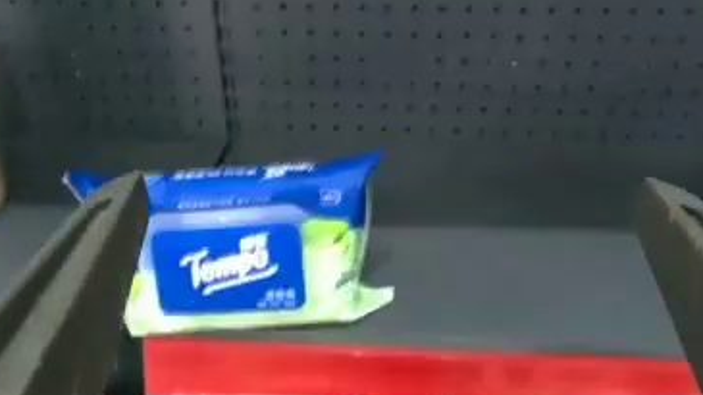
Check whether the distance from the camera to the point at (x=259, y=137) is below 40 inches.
Yes.
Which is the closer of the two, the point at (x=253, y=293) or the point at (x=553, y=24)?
point at (x=253, y=293)
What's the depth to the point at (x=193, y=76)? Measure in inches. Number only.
25.1
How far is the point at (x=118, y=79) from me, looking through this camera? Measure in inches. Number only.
25.4
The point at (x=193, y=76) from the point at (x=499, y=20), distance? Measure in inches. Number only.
11.8
